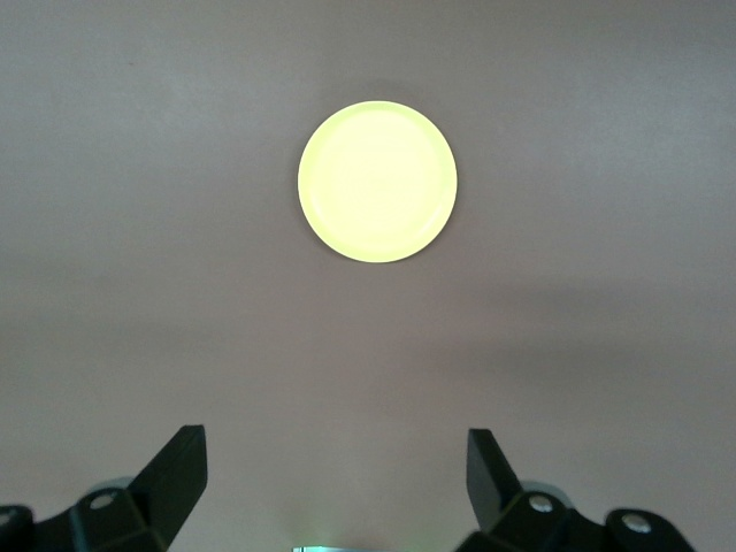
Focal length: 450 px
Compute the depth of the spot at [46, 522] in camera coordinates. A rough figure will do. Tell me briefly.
Roughly 11 centimetres.
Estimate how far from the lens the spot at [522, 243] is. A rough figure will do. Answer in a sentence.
It's about 55 centimetres away.
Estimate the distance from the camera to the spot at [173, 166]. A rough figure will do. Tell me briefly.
Depth: 53 centimetres.
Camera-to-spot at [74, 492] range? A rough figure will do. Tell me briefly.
About 63 centimetres.
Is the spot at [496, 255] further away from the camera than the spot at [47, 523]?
yes
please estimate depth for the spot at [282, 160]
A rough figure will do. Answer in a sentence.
I'd estimate 53 centimetres.
